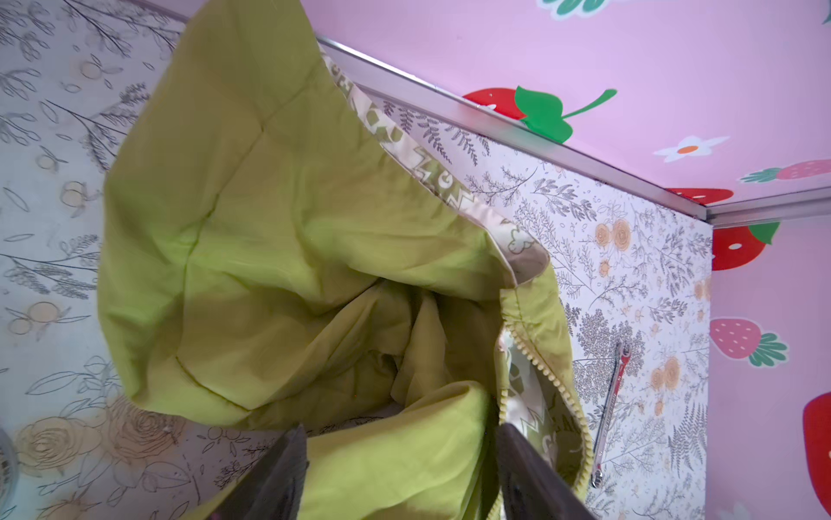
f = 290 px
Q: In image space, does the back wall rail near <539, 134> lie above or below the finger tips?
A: In the 2D image, the back wall rail near <539, 134> is above the finger tips.
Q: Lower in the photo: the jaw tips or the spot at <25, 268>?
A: In the photo, the jaw tips appear lower than the spot at <25, 268>.
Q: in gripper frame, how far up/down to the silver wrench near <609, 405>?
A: Move the gripper 8.5 in down.
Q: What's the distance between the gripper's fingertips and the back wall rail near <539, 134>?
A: 14.2 in in a straight line.
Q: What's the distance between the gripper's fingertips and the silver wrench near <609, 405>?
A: 15.4 in in a straight line.
